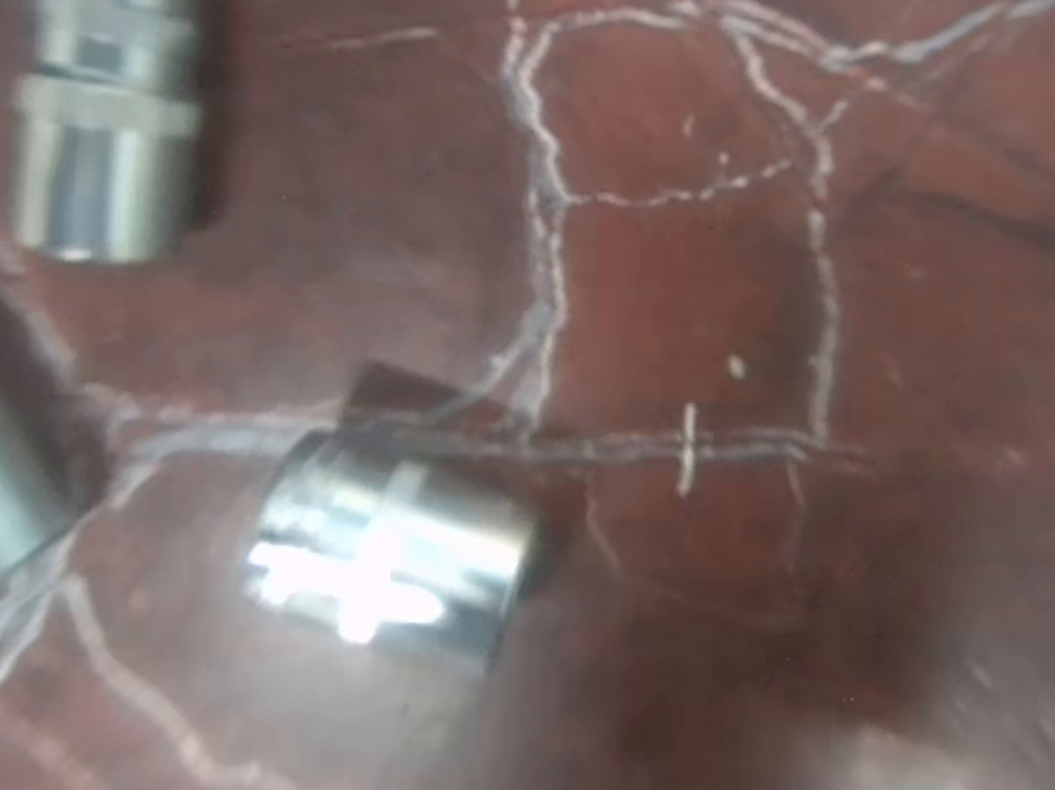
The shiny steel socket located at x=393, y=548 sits 93 millimetres from the camera.
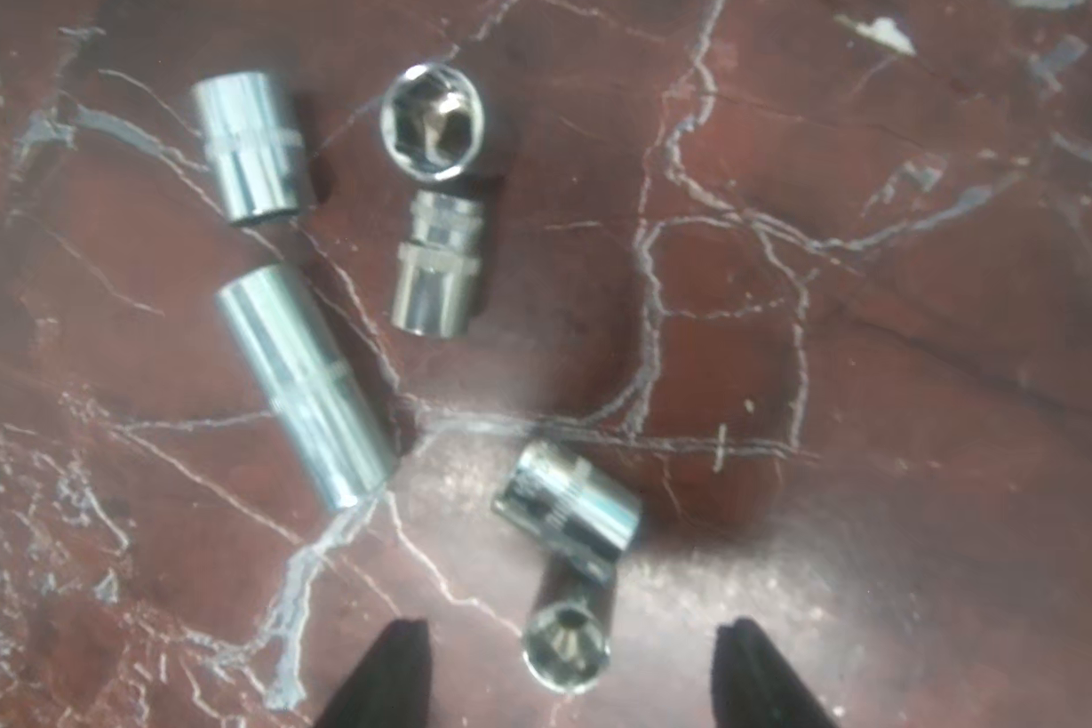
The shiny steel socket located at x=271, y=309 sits 119 millimetres from the camera.
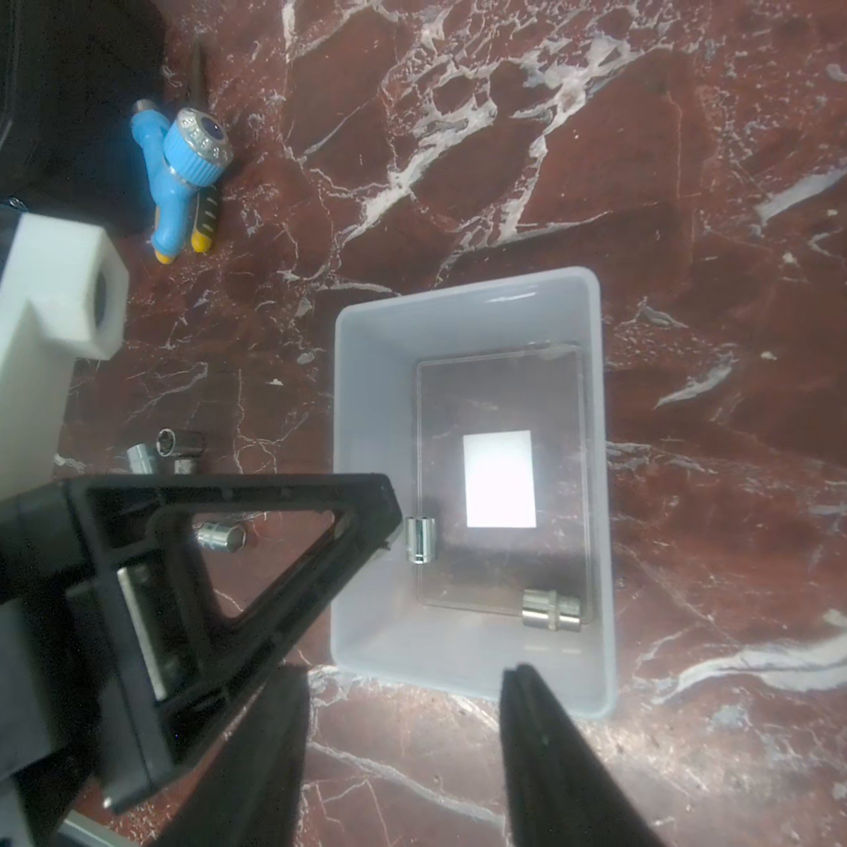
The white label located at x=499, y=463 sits 247 millimetres from the camera.
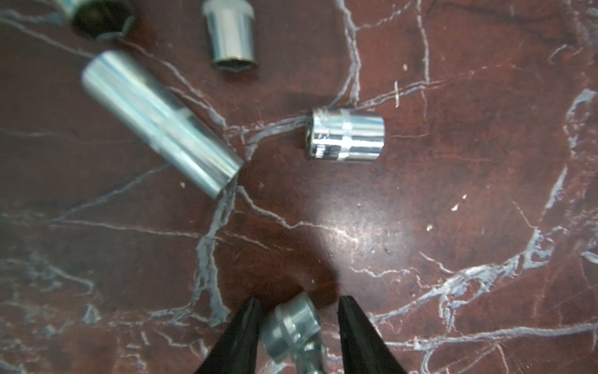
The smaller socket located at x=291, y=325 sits 86 millimetres from the camera.
